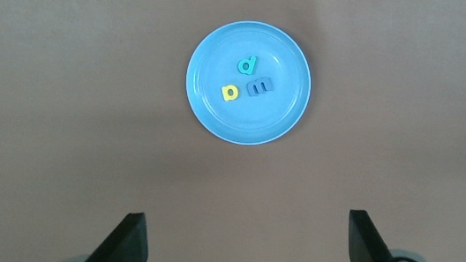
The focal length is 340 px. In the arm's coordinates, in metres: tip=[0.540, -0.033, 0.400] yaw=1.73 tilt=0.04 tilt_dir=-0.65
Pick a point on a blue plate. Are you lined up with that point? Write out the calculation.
Blue plate: pixel (247, 78)
Where the gripper would land: (272, 97)
Error right in the image: about -0.040 m
Error up in the image: about 0.034 m
Image right, in the arm's axes = (cos(yaw), sin(yaw)) = (cos(1.73), sin(1.73)) = (-0.159, 0.987)
Image up, in the arm's axes = (-sin(yaw), cos(yaw)) = (-0.987, -0.159)
Move = error right * image right + error up * image up = -0.040 * (-0.159, 0.987) + 0.034 * (-0.987, -0.159) = (-0.027, -0.045) m
New position = tip + move = (0.540, -0.033) + (-0.027, -0.045) = (0.513, -0.078) m
Distance to move = sqrt((-0.027)^2 + (-0.045)^2) = 0.052 m
Lined up (within 0.02 m)? 0.052 >= 0.02, so no
